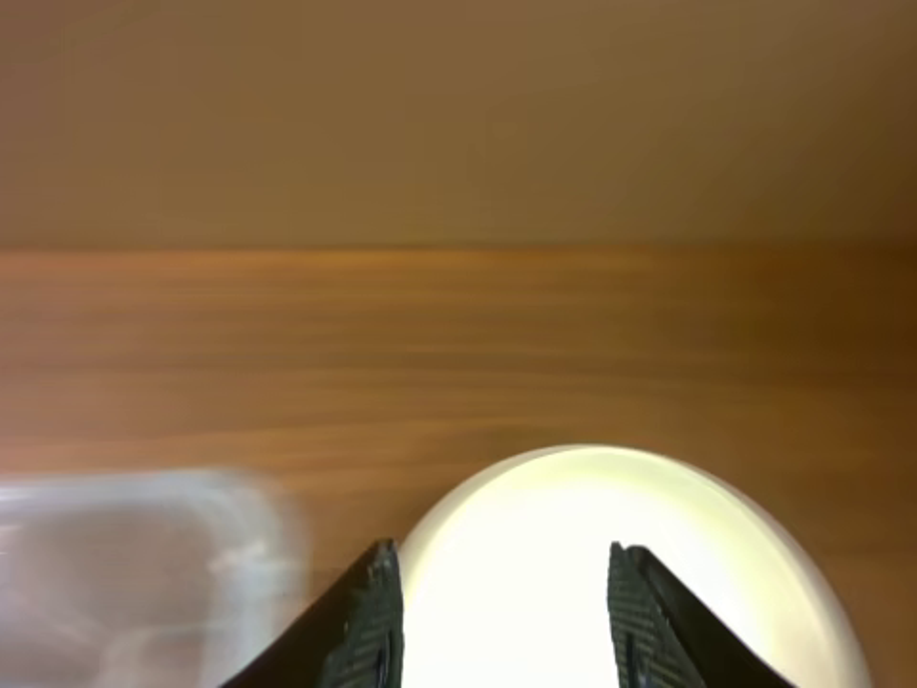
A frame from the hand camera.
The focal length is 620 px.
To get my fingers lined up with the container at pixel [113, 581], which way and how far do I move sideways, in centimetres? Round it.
Left: 19 cm
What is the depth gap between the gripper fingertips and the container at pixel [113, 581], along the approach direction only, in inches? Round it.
6 in
